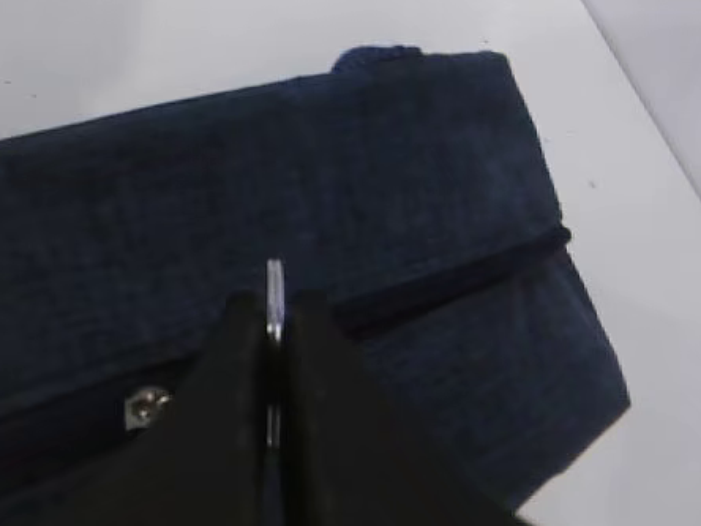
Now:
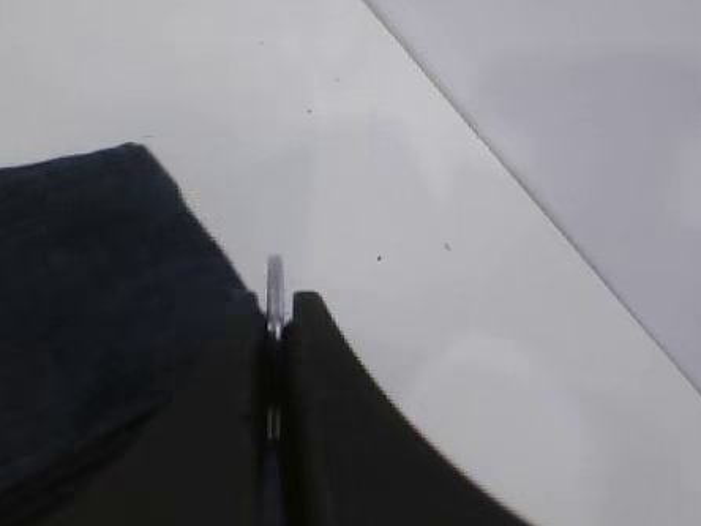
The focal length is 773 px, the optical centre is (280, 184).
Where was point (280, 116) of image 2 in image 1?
[458, 42]
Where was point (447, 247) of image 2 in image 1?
[588, 185]
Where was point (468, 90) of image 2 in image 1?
[636, 47]
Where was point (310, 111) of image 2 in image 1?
[485, 42]
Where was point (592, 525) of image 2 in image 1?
[673, 440]
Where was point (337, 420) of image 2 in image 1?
on the gripper
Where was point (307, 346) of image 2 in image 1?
on the gripper
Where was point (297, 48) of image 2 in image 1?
out of view
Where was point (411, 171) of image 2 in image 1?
[567, 112]
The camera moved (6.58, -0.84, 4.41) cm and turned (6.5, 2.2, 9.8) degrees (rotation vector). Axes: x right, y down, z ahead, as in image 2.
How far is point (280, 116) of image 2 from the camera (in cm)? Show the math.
Same point in image 1: (458, 42)
Lens distortion: small
With the camera's turn undone = (458, 42) rotated by (-6.5, -2.2, -9.8) degrees = (406, 107)
Parallax in x = 406 − 280 = 126 px
Pixels from centre = 406 − 280 = 126 px
Depth = (focal length × move right − pixels from centre × move ahead) / parallax = (773 × 6.58 − 126 × 4.41) / 126 = (5086.34 − 555.66) / 126 = 4530.68 / 126 = 36.0 cm
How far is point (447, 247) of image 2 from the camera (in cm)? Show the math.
Same point in image 1: (588, 185)
Lens distortion: small
With the camera's turn undone = (588, 185) rotated by (-6.5, -2.2, -9.8) degrees = (558, 222)
Parallax in x = 558 − 447 = 111 px
Pixels from centre = 558 − 280 = 278 px
Depth = (focal length × move right − pixels from centre × move ahead) / parallax = (773 × 6.58 − 278 × 4.41) / 111 = (5086.34 − 1225.98) / 111 = 3860.36 / 111 = 34.8 cm
